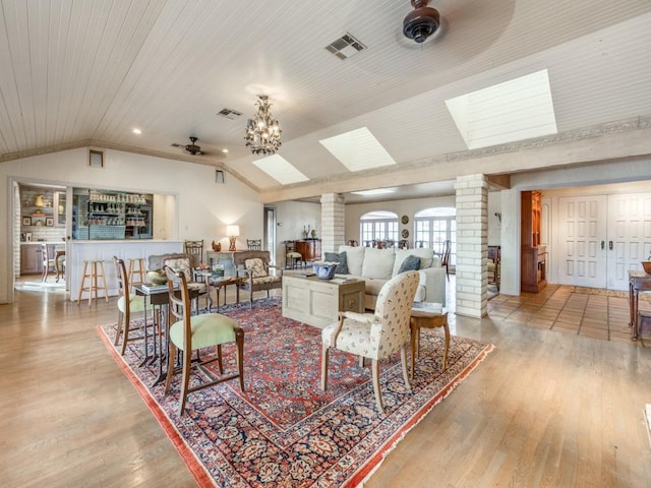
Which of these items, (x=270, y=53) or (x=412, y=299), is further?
(x=270, y=53)

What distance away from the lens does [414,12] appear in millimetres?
2213

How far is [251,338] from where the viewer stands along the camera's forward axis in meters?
3.73

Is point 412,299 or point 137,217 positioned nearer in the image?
point 412,299

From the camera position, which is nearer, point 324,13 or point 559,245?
point 324,13

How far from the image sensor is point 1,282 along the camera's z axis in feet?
18.0

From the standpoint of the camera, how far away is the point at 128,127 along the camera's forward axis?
17.9ft

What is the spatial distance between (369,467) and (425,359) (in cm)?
165

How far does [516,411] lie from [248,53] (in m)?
4.05

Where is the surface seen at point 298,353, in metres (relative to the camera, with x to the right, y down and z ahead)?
(-0.30, 1.20, 3.29)

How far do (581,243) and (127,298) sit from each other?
9191 mm

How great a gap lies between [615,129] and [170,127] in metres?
6.64

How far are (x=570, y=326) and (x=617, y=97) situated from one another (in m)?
2.95

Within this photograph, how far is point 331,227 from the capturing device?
23.4ft

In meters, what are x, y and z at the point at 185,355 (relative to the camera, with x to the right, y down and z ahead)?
(-1.01, 0.81, 2.17)

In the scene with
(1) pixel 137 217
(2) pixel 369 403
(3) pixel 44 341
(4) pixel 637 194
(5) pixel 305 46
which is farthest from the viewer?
(1) pixel 137 217

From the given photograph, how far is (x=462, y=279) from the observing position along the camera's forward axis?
486cm

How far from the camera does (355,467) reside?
168 cm

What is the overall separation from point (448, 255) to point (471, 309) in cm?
479

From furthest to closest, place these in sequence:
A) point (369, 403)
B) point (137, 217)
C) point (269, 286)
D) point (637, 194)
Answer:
point (137, 217)
point (637, 194)
point (269, 286)
point (369, 403)

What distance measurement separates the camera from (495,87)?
3.90m

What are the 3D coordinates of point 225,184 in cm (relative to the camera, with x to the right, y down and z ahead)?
(-281, -167, 842)

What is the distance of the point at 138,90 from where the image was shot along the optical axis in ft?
13.1
